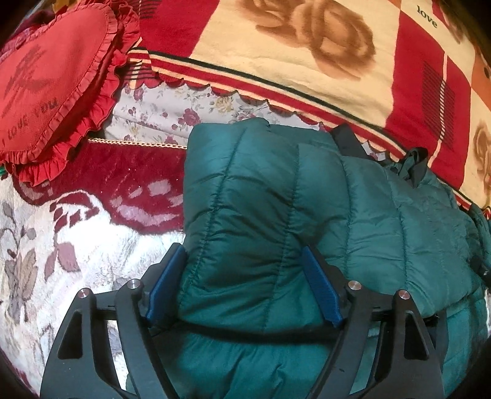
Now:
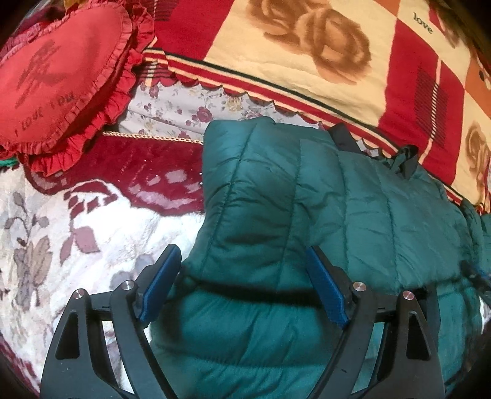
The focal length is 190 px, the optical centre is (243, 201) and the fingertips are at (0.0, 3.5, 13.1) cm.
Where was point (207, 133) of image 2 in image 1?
[190, 139]
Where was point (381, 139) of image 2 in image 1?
[388, 141]
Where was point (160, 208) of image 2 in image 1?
[140, 225]
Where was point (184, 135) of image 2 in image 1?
[171, 140]
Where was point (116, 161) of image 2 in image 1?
[100, 170]
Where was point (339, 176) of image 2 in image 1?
[343, 184]
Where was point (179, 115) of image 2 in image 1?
[165, 119]
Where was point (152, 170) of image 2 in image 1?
[135, 180]
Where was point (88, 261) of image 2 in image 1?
[69, 280]
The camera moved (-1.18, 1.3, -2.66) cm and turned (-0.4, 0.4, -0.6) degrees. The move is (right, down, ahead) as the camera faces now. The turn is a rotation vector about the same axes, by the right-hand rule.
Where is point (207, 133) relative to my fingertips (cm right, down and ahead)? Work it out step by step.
Match in image 1: (190, 139)
Lens distortion: too large to triangulate
Estimated depth ≈ 18.8 cm
Right of the camera ≈ -3.7 cm
Down from the camera ≈ -7.2 cm
Offset = (right, down, depth) − fingertips = (-3.7, -7.2, 18.8) − (0.0, 3.5, 13.1) = (-3.7, -10.7, 5.7) cm
Is that point where the fingertips would close? no
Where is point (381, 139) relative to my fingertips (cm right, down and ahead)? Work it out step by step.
Match in image 1: (388, 141)
Lens distortion: too large to triangulate
Estimated depth ≈ 22.4 cm
Right of the camera ≈ 21.4 cm
Down from the camera ≈ -9.6 cm
Offset = (right, down, depth) − fingertips = (21.4, -9.6, 22.4) − (0.0, 3.5, 13.1) = (21.4, -13.1, 9.3) cm
Is that point where the fingertips would close? no
